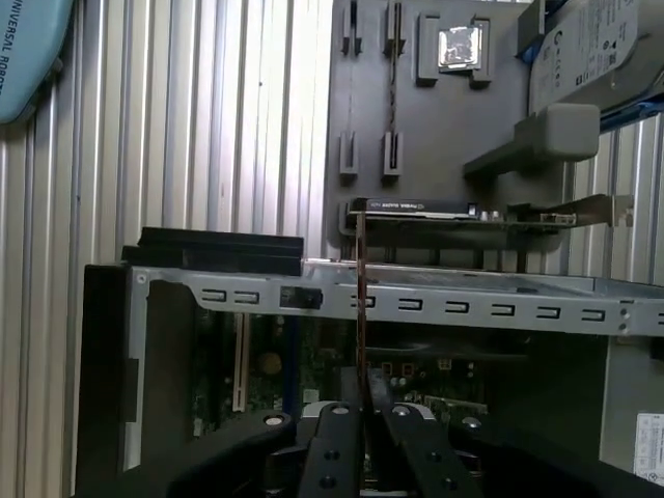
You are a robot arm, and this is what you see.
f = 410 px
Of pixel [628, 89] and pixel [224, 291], pixel [224, 291] is higher.
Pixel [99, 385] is 16.2 centimeters above the table.
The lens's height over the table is 35.4 centimeters.
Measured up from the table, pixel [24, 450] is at 0.0 centimeters.
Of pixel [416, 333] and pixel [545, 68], pixel [545, 68] is lower.
